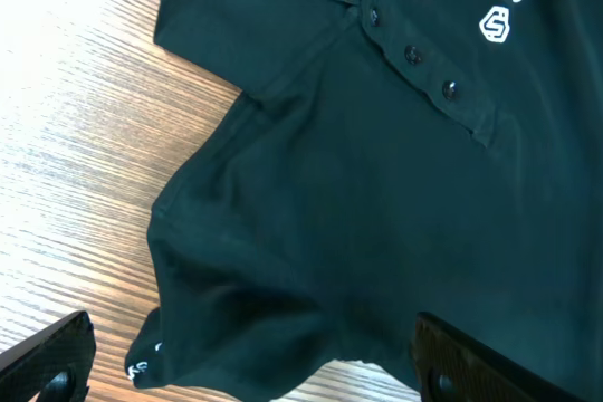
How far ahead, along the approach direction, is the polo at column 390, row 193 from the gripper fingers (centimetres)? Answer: To be level with the polo at column 390, row 193, the gripper must still advance 16.5 cm.
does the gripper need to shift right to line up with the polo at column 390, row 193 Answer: yes
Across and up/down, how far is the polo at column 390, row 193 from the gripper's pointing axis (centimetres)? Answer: The in-plane displacement from the gripper axis to the polo at column 390, row 193 amounts to 9.7 cm to the right and 3.7 cm down.
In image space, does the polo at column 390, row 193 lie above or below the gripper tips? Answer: In the photo, the polo at column 390, row 193 is above the gripper tips.
